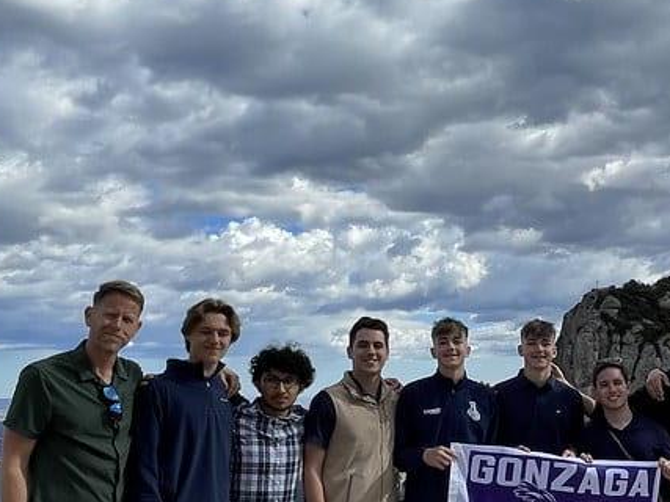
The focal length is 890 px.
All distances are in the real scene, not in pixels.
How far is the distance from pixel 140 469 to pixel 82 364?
0.53m

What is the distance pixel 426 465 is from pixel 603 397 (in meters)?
1.09

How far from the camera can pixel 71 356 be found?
4.10 metres

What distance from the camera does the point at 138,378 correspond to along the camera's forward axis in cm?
428

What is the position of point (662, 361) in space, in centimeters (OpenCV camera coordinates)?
(2066, 699, 5321)

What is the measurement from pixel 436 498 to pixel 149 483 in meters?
1.56

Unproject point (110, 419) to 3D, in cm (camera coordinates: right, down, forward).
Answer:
(-96, 75, 405)

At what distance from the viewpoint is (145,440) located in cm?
409

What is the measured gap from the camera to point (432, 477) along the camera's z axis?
4748 mm

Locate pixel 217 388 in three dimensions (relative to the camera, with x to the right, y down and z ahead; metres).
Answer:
(-0.55, 0.67, 4.37)

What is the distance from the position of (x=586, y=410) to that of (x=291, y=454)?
1.71 meters

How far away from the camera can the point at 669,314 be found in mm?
57827

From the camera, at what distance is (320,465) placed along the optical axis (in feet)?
15.1

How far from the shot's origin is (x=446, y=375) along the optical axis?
484cm

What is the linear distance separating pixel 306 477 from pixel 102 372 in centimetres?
113

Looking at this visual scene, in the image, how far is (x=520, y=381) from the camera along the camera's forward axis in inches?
198

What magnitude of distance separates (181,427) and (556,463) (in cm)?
207

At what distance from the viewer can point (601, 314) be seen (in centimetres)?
5865
